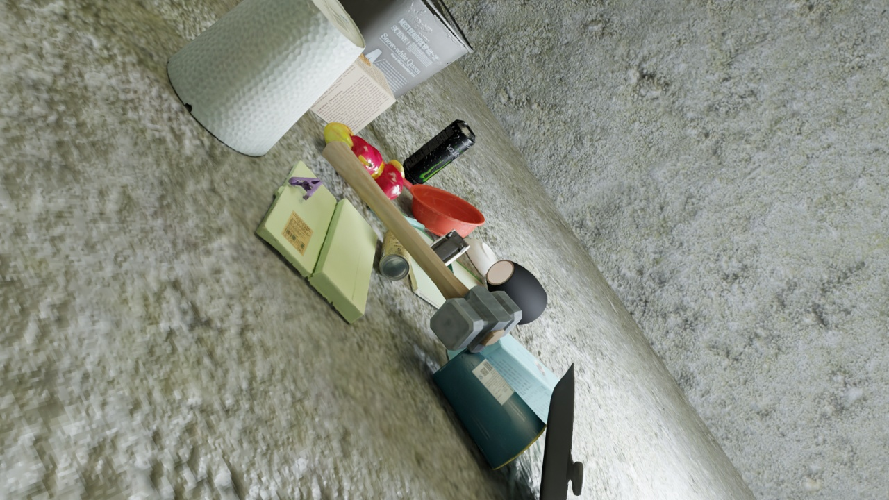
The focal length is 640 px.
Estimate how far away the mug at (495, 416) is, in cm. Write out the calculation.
Edge pixels: (447, 362), (523, 451)
Physical size ≈ 13.0 cm
Size in the image = √((523 - 447)² + (451 - 362)²) = 117 px
Depth = focal length × physical size / size in the image = 640 × 13.0 / 117 = 71.1 cm
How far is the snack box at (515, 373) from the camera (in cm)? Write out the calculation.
Edge pixels: (481, 351), (546, 422)
Physical size ≈ 12.5 cm
Size in the image = √((546 - 481)² + (422 - 351)²) = 96 px
Depth = focal length × physical size / size in the image = 640 × 12.5 / 96 = 83.3 cm
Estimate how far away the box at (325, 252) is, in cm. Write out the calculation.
Edge pixels: (274, 192), (369, 284)
Physical size ≈ 14.2 cm
Size in the image = √((369 - 274)² + (284 - 192)²) = 132 px
Depth = focal length × physical size / size in the image = 640 × 14.2 / 132 = 68.8 cm
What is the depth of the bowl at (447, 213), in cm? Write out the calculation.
Edge pixels: (409, 187), (484, 223)
Physical size ≈ 13.3 cm
Size in the image = √((484 - 409)² + (223 - 187)²) = 83 px
Depth = focal length × physical size / size in the image = 640 × 13.3 / 83 = 102.6 cm
